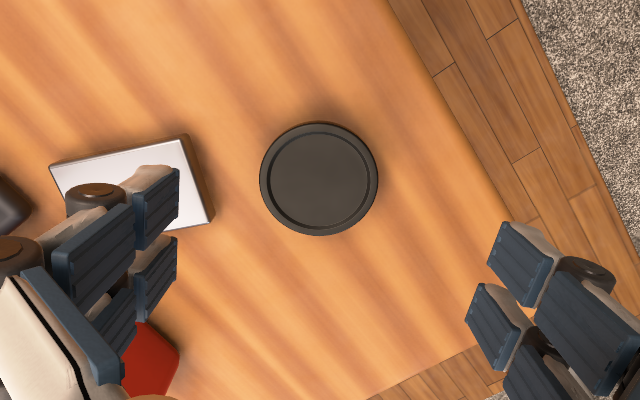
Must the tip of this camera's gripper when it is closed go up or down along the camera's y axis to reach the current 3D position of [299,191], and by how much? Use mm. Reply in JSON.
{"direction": "up", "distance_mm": 25}

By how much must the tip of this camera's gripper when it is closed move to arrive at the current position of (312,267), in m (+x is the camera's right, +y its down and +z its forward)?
(-0.011, 0.030, 0.131)

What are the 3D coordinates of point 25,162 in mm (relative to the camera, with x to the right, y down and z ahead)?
(-196, -25, 250)

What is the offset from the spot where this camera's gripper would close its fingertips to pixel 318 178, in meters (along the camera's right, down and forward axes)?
(-0.006, -0.033, 0.086)

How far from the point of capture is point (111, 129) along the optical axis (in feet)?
0.792

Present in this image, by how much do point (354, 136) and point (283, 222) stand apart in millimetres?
71

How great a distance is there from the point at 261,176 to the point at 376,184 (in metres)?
0.071

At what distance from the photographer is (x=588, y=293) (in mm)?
100

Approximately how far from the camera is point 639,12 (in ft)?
3.190

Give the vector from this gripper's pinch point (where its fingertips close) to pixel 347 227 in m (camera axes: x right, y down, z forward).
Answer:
(0.012, -0.002, 0.096)

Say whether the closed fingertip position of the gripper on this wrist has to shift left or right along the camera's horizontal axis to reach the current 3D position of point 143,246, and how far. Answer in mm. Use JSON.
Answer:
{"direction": "left", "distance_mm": 60}

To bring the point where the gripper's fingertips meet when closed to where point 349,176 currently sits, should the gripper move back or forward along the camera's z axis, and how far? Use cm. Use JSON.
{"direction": "forward", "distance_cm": 8.5}

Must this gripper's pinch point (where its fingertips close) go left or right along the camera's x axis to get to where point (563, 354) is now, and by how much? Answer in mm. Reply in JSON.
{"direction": "right", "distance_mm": 62}

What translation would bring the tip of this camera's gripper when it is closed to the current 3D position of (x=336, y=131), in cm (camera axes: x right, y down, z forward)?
(0.4, -6.0, 7.3)

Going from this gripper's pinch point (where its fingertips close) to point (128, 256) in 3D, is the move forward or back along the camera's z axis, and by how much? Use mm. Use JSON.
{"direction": "back", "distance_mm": 43}

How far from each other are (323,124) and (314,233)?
0.233 ft

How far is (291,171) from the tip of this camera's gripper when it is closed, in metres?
0.095

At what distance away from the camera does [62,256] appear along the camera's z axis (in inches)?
3.07

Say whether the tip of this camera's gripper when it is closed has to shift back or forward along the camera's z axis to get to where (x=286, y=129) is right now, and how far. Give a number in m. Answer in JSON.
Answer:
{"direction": "forward", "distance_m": 0.093}

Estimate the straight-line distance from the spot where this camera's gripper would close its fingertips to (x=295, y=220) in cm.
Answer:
9.9
